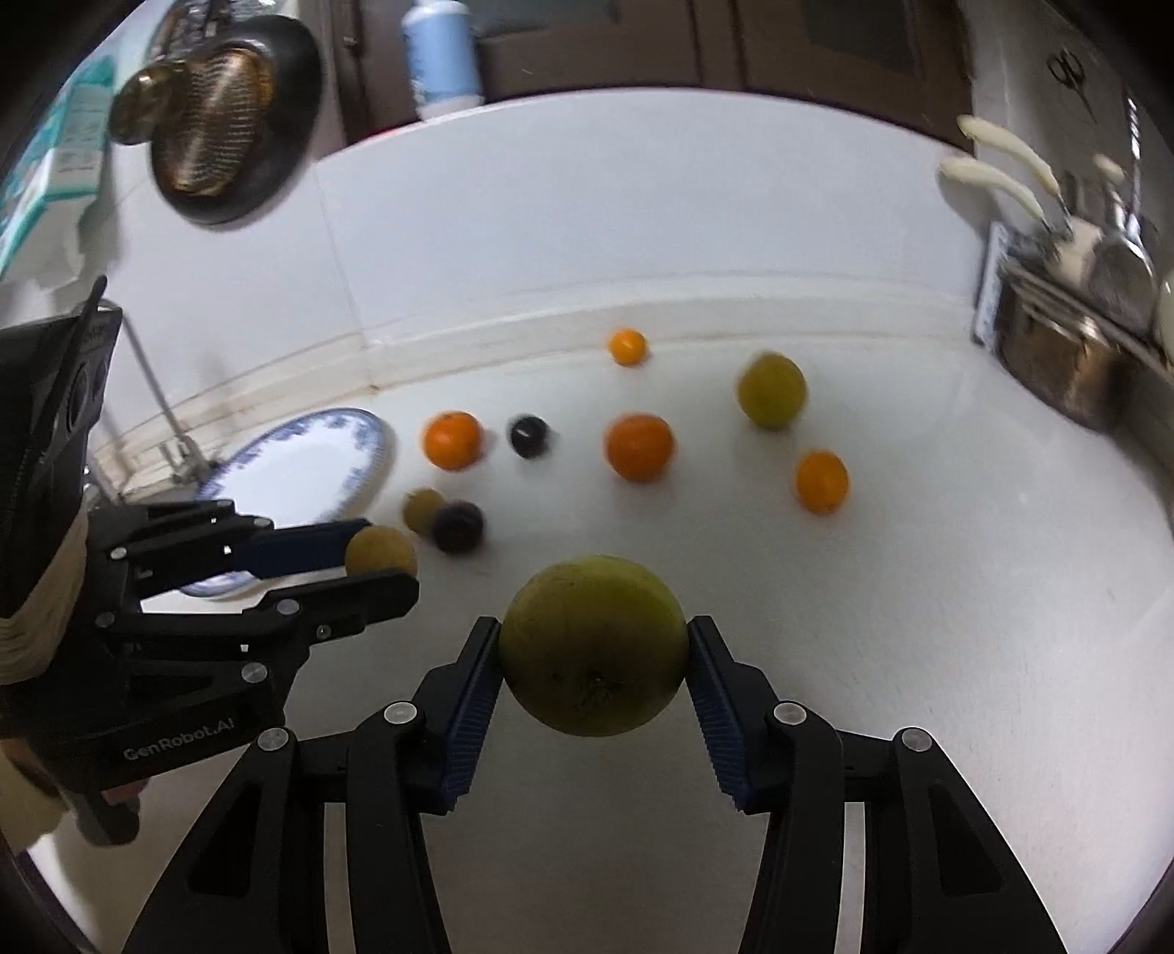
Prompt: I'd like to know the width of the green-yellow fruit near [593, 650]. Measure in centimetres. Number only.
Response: 4.4

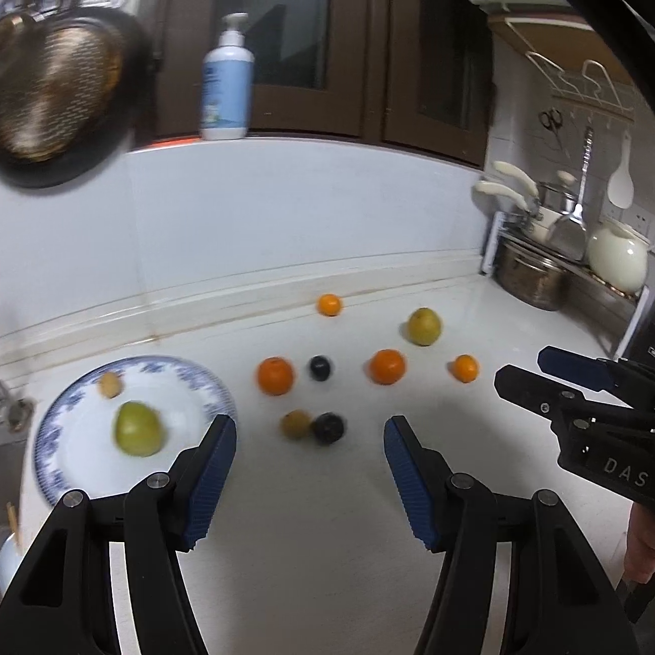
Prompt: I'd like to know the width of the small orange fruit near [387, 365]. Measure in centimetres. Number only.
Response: 4.1

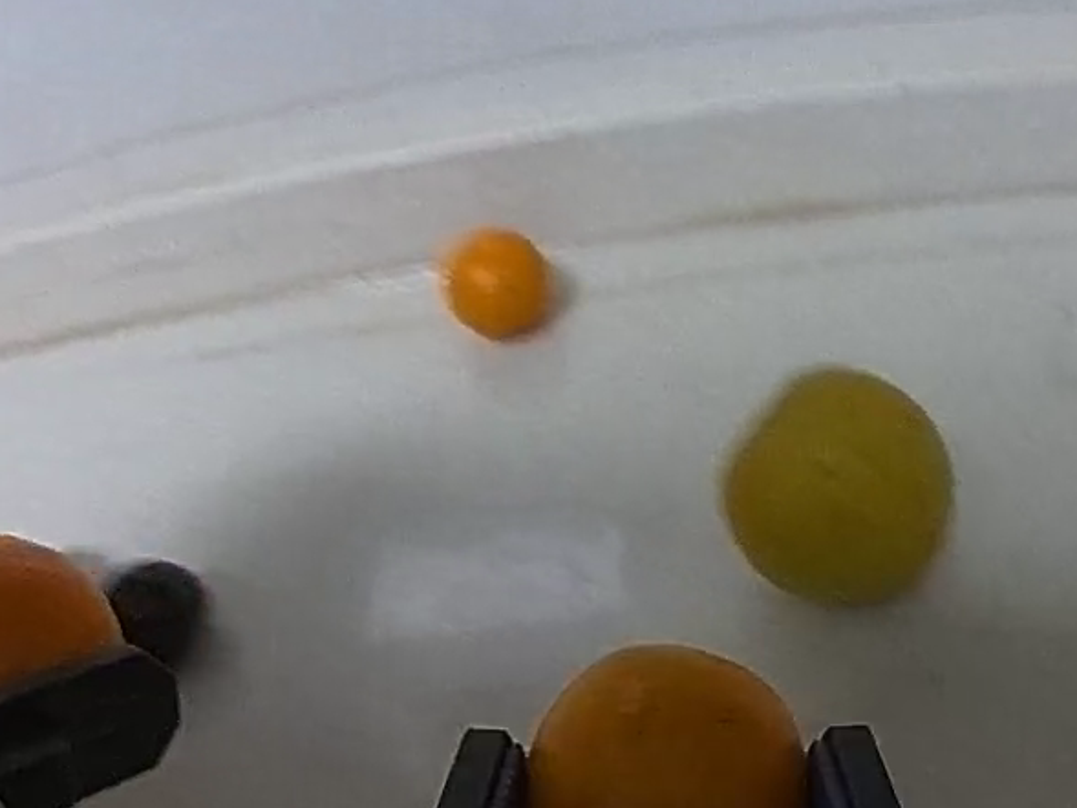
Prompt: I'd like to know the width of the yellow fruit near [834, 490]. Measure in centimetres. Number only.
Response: 4.5

